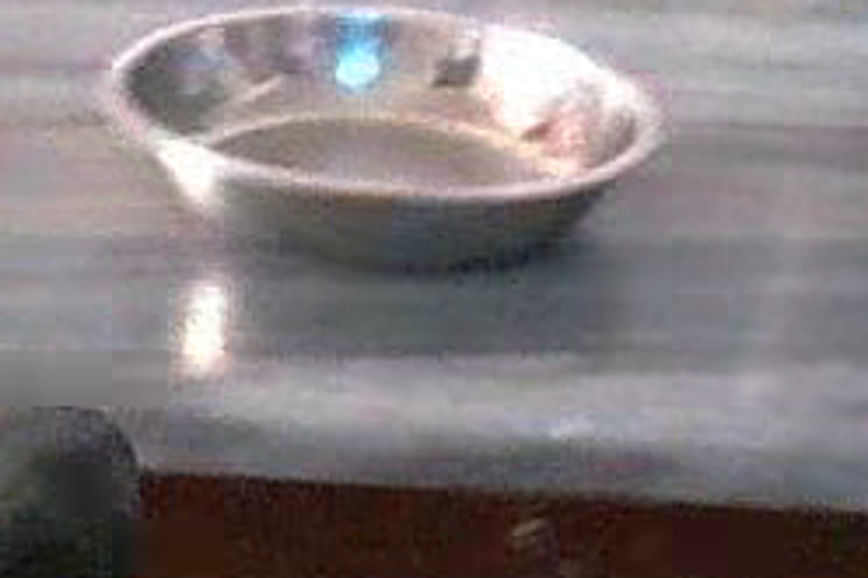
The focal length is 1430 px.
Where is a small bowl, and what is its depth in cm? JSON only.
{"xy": [383, 127], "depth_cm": 39.8}
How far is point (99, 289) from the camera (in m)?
0.327
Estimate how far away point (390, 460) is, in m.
0.298
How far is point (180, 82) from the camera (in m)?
0.379
